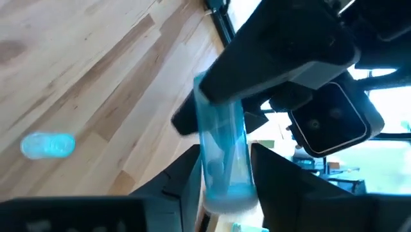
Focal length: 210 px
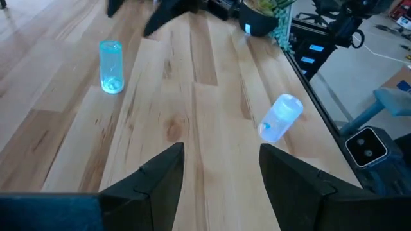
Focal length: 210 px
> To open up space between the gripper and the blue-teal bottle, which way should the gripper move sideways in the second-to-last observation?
right
